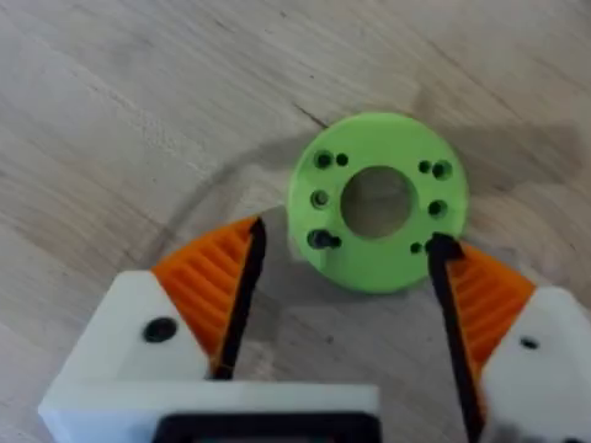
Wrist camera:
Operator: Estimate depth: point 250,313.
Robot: Roughly 24.4 centimeters.
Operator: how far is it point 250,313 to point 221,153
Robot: Roughly 8.6 centimeters.
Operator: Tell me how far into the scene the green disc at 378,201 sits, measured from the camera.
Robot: Roughly 23.1 centimeters.
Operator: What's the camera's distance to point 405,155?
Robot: Roughly 21.0 centimeters.
